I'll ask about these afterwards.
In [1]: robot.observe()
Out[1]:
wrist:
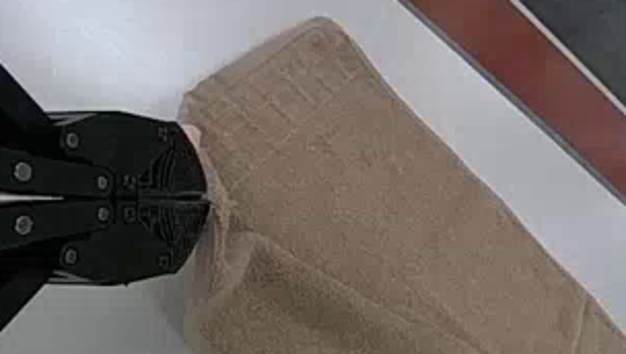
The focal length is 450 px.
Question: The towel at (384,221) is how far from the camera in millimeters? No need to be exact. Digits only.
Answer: 367

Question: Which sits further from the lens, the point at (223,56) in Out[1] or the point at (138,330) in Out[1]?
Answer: point at (223,56) in Out[1]

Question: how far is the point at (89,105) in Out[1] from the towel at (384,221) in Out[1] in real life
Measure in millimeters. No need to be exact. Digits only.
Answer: 226

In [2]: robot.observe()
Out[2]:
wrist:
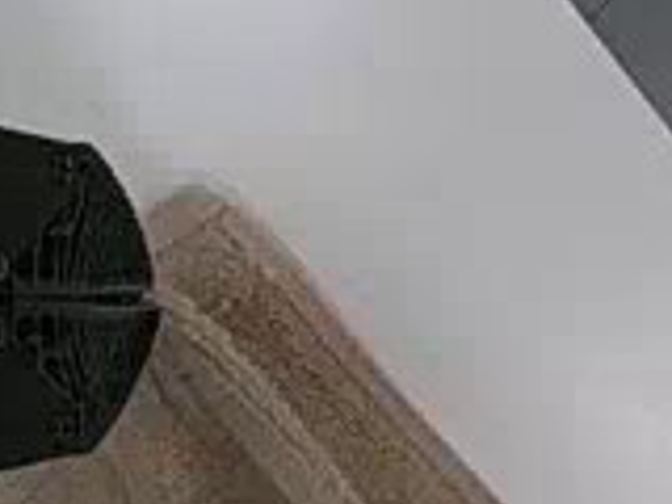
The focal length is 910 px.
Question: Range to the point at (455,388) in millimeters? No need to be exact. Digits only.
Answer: 310

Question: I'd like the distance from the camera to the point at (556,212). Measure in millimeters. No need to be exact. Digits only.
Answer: 342

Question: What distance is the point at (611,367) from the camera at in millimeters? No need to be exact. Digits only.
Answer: 335

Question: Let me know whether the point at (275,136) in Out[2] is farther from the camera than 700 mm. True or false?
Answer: false

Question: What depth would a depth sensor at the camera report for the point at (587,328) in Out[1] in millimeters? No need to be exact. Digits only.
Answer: 429

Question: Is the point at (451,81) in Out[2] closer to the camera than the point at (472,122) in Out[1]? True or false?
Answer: true

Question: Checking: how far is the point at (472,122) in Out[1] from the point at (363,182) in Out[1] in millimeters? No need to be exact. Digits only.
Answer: 191

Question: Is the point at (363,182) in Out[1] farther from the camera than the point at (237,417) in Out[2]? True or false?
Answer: true

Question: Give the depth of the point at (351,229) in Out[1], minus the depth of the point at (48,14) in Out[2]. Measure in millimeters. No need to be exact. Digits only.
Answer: 55

